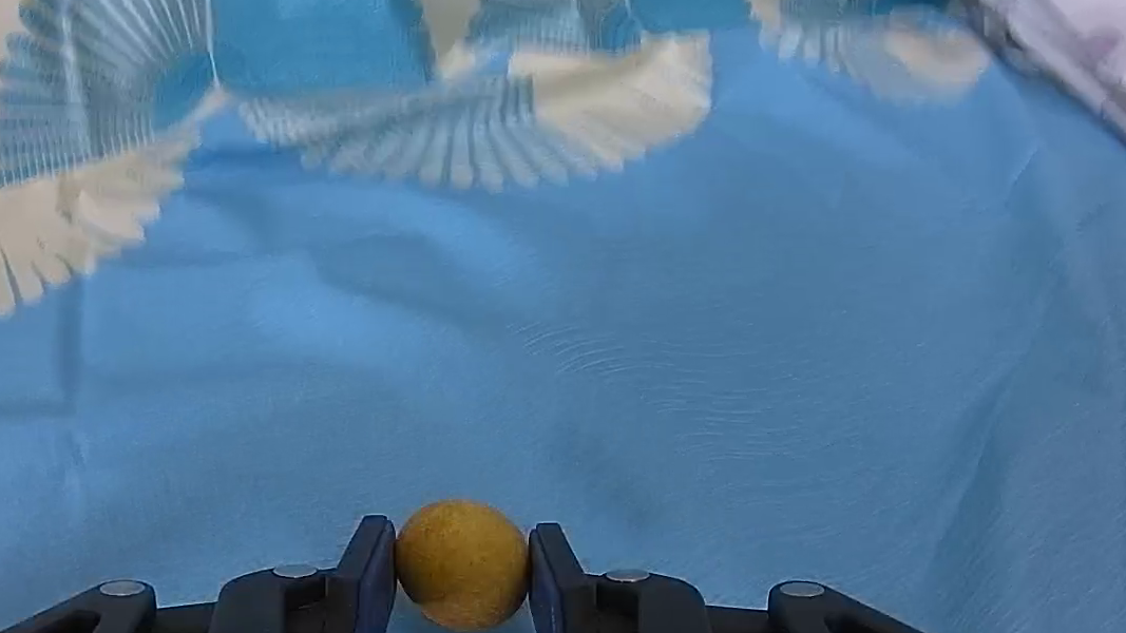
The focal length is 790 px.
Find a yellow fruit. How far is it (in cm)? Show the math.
Position in the image: (462, 578)
Endpoints: (456, 499), (470, 632)
Apparent size = √((470 − 456)² + (632 − 499)²) = 134 px
Actual size ≈ 2.3 cm
Distance = focal length × actual size / apparent size = 790 × 2.3 / 134 = 13.6 cm
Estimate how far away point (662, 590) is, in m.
0.094
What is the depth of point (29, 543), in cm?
19.0
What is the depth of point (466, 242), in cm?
29.9
